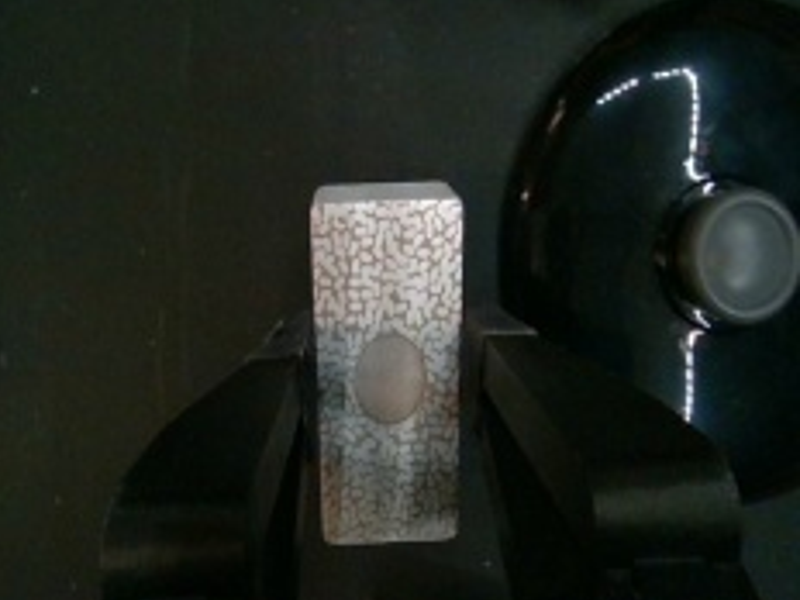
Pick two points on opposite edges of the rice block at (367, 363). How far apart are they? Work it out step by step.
Actual span: about 3.1 cm
Opposite edges: (318, 363), (456, 363)
Apparent span = 456 - 318 = 138 px
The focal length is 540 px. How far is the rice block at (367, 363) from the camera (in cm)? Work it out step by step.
Depth = focal length * actual span / apparent span = 540 * 3.1 / 138 = 12.1 cm
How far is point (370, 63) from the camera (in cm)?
18.3
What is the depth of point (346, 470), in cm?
12.5
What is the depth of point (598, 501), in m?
0.072
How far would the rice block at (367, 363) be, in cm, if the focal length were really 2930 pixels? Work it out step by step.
Depth = focal length * actual span / apparent span = 2930 * 3.1 / 138 = 65.8 cm
